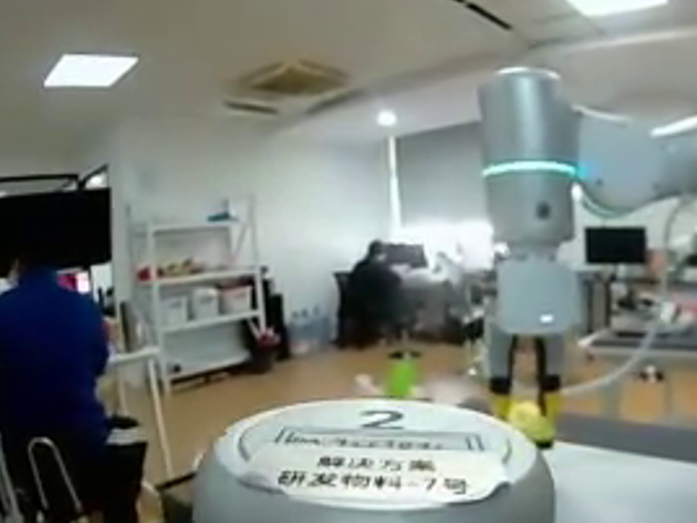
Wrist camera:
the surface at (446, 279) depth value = 5.6 m
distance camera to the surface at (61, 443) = 1.5 m
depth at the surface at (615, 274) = 4.6 m
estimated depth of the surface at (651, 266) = 4.4 m
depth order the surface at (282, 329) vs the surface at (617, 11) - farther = the surface at (282, 329)
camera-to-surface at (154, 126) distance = 5.1 m
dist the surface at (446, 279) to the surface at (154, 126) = 3.3 m
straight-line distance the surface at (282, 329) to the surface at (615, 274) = 3.3 m
